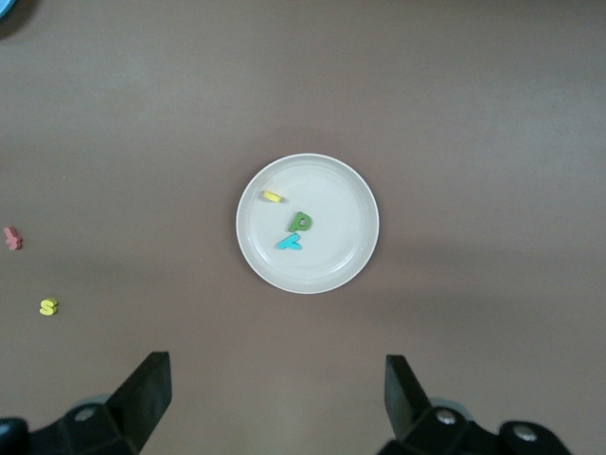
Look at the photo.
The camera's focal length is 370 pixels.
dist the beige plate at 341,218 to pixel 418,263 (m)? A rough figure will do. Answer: 0.14 m
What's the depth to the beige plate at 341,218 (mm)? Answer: 527 mm
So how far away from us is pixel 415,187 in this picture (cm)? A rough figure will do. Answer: 52 cm
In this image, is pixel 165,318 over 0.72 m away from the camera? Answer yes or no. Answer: no
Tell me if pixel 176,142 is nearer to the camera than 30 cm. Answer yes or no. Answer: no
